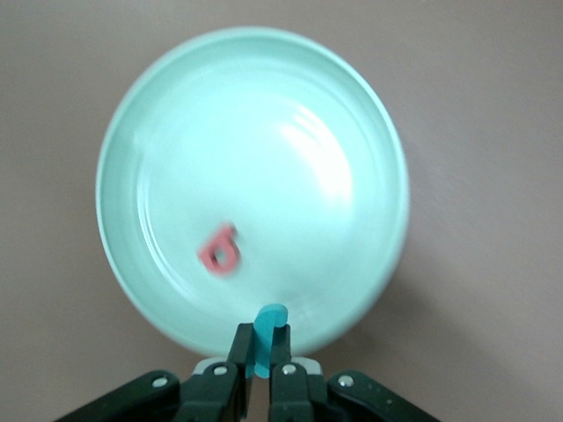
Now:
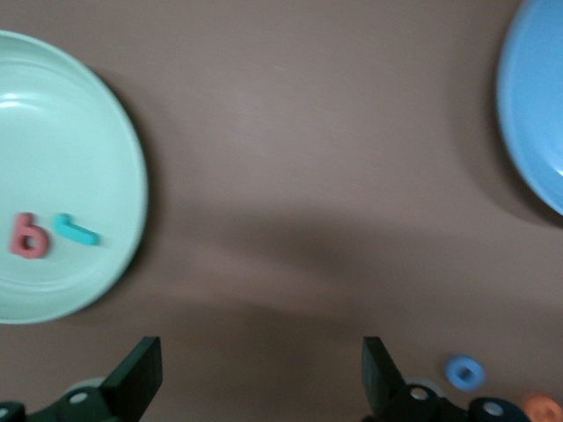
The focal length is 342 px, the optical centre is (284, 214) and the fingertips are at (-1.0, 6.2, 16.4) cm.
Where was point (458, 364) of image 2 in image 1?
out of view
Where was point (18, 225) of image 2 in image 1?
[220, 234]
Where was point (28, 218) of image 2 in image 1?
[231, 232]
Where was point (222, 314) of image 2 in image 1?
out of view
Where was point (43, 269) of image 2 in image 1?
[216, 290]
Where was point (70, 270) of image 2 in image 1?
[237, 303]
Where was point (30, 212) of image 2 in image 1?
[235, 226]
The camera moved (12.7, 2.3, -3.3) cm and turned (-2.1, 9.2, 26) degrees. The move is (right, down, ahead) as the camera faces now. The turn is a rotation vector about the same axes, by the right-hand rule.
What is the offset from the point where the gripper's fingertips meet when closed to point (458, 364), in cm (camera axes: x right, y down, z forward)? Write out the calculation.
In image 1: out of view, so can't triangulate
Depth ≈ 25.7 cm
Right of the camera ≈ 13.3 cm
Down from the camera ≈ 11.4 cm
From the fingertips = (right, down, depth) - fingertips = (13.3, 11.4, 25.7) - (-1.0, 6.2, 16.4) = (14.3, 5.2, 9.3) cm
Between the fingers? no
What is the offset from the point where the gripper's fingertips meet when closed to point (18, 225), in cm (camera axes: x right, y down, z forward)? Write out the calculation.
In image 1: (220, 234)
Lens distortion: small
Corrected for the turn = (220, 234) rotated by (2.1, -9.2, -26) degrees = (176, 262)
Parallax in x = 176 - 18 = 158 px
Pixels from centre = 176 - 284 = -108 px
Depth = (focal length · move right - pixels from centre · move ahead) / parallax = (342 · 12.7 - (-108) · (-3.3)) / 158 = (4343.4 - 356.4) / 158 = 3987 / 158 = 25.2 cm
Right of the camera ≈ -19.8 cm
Down from the camera ≈ 0.8 cm
From the fingertips = (right, down, depth) - fingertips = (-19.8, 0.8, 25.2) - (-1.0, 6.2, 16.4) = (-18.8, -5.4, 8.8) cm
Between the fingers? no
